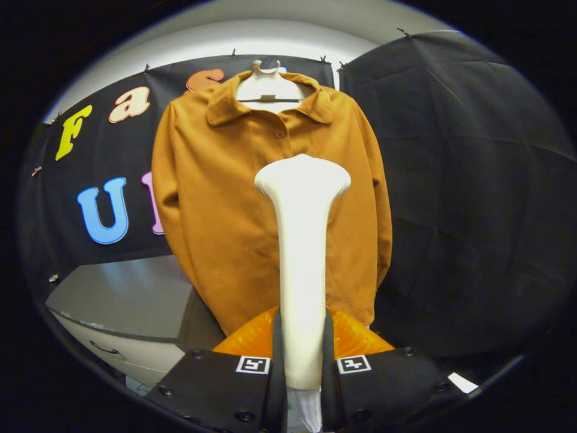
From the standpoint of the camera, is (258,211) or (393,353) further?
(258,211)

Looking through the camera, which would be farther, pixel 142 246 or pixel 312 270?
pixel 142 246

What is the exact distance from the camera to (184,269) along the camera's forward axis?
0.994 feet

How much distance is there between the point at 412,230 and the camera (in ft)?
2.125

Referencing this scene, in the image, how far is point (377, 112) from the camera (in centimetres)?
73.7

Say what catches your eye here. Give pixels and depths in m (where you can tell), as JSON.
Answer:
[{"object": "orange shirt", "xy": [253, 216], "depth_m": 0.318}, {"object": "hanger", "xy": [269, 84]}, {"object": "white steamer", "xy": [302, 240], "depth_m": 0.128}]

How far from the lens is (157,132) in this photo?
0.921ft

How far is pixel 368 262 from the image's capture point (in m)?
0.379

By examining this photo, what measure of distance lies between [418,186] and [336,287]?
53.8 cm

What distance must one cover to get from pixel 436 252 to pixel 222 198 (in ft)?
2.283

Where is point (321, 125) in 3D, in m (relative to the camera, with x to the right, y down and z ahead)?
(0.059, -0.197, 0.332)

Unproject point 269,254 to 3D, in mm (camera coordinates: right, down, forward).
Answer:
(-32, 71, 321)

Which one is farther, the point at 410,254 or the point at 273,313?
the point at 410,254

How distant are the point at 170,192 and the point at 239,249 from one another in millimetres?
161

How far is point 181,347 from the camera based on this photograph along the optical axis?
0.576 feet

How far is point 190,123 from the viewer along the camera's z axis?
0.286 m

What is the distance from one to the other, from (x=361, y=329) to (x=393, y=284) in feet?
2.690

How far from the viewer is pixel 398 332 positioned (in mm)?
674
